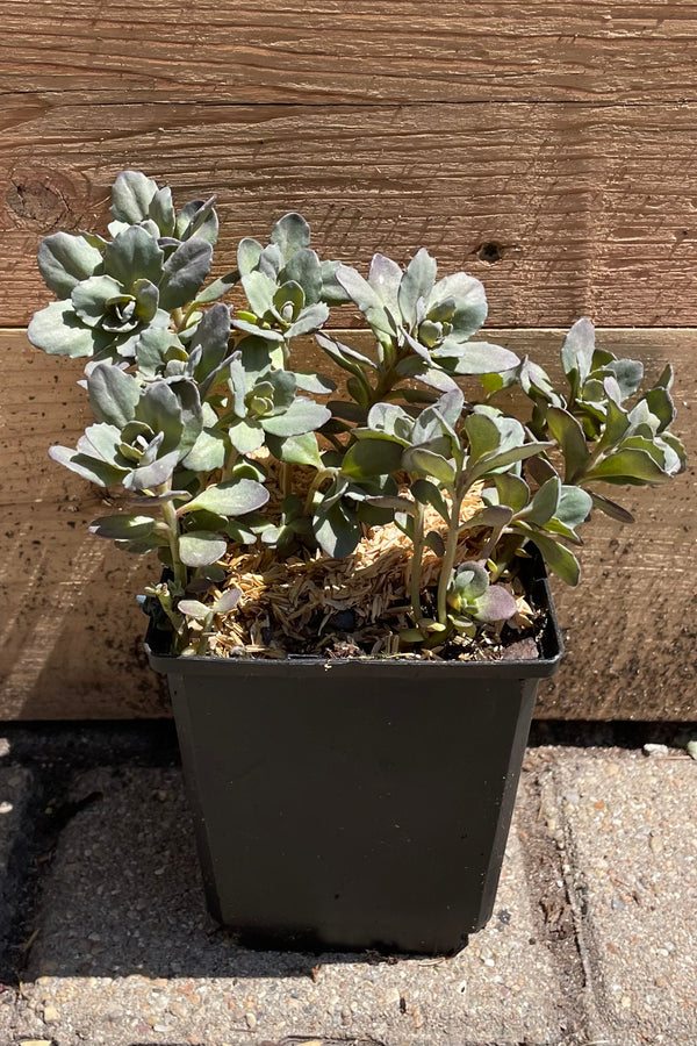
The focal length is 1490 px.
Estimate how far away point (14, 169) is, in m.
0.36
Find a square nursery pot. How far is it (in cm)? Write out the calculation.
Position in the image: (353, 790)
Endpoints: (196, 818), (521, 762)
Size in pixels = √((521 − 196)² + (818 − 762)²) = 330 px
True size ≈ 7.8 cm
Distance from the camera = focal length × true size ÷ size in pixels = 1490 × 7.8 ÷ 330 = 35.2 cm
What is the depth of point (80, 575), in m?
0.42
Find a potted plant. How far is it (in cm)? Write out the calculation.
Position in the image: (337, 554)
Endpoints: (209, 200), (436, 950)
Size in pixels = √((436 − 209)² + (950 − 200)²) = 784 px
True size ≈ 17.8 cm
Distance from the camera = focal length × true size ÷ size in pixels = 1490 × 17.8 ÷ 784 = 33.8 cm
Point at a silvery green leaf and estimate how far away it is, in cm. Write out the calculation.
Position in the image: (229, 498)
Endpoints: (179, 509), (267, 492)
Size in pixels = √((267 − 179)² + (509 − 492)²) = 90 px
True size ≈ 1.9 cm
Distance from the camera = focal length × true size ÷ size in pixels = 1490 × 1.9 ÷ 90 = 31.5 cm
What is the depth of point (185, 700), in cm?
33.9
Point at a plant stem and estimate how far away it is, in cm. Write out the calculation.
Position in the image: (450, 553)
Endpoints: (440, 623), (458, 484)
Size in pixels = √((458 − 440)² + (623 − 484)²) = 140 px
True size ≈ 3.1 cm
Distance from the camera = focal length × true size ÷ size in pixels = 1490 × 3.1 ÷ 140 = 33.0 cm
